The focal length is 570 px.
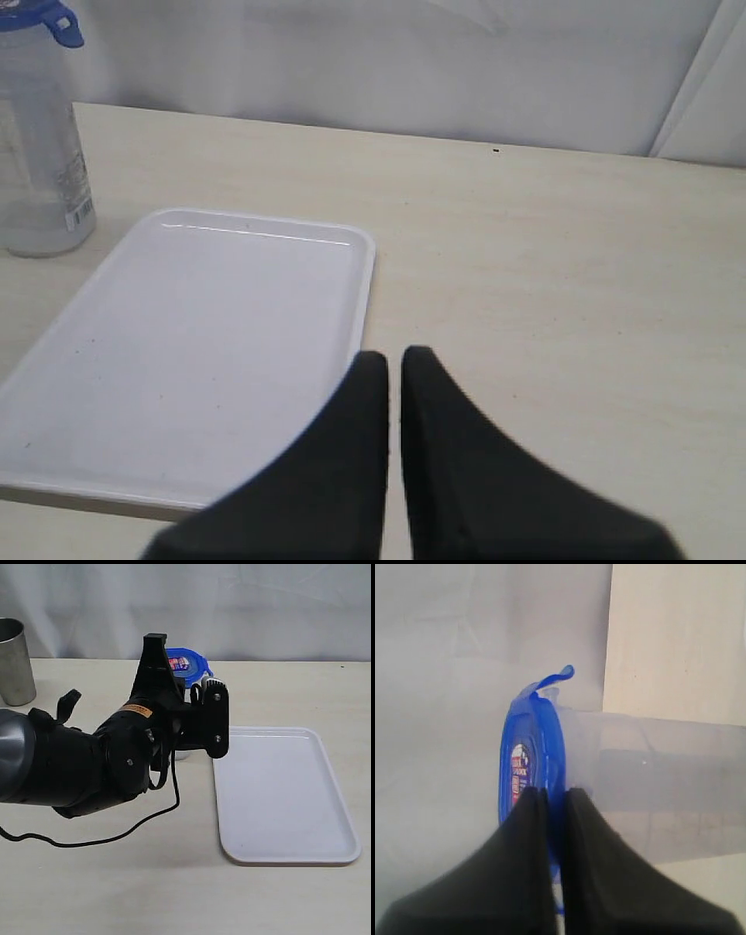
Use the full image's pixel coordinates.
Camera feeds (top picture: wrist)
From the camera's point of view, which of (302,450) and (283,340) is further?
(283,340)

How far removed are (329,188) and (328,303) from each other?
0.567ft

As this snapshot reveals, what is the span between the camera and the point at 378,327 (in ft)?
1.29

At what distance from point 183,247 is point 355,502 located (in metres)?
0.41

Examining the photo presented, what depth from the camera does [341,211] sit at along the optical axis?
517mm

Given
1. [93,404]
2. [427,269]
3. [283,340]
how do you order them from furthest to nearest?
[427,269] > [283,340] > [93,404]

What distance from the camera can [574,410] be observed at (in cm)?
34.6

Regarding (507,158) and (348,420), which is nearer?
(348,420)

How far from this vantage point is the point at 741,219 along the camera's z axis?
55.6 cm

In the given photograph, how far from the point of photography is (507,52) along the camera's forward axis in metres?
0.62

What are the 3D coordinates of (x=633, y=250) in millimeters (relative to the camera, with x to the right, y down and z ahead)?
(225, -6, 496)

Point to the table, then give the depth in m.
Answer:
(560,233), 0.510 m

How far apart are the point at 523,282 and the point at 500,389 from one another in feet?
0.38

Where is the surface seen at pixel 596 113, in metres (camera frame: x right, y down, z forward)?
(0.251, -0.159, 0.643)

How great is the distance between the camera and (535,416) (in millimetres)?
339

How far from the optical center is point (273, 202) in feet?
1.71

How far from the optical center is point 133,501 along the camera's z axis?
270mm

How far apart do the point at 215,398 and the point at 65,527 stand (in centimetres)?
9.3

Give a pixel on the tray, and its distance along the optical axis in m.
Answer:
[200, 339], 0.369 m
